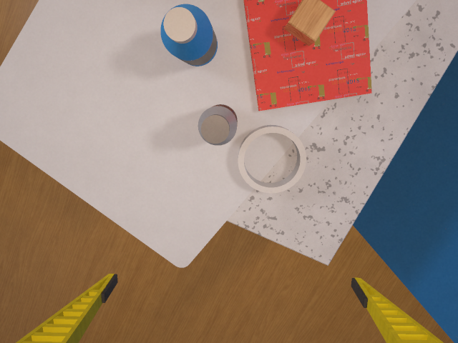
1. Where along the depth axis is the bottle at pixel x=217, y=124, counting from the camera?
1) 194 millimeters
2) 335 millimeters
2
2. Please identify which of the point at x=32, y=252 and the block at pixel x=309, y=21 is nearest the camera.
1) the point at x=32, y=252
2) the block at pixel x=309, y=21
2
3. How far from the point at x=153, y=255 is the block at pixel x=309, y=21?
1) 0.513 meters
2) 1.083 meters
2
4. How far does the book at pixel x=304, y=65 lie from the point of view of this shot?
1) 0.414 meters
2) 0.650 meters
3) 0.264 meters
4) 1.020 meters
1
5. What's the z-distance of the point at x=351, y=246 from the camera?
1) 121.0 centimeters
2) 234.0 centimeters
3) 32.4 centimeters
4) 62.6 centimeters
1
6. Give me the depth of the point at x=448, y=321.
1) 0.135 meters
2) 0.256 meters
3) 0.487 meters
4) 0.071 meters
3
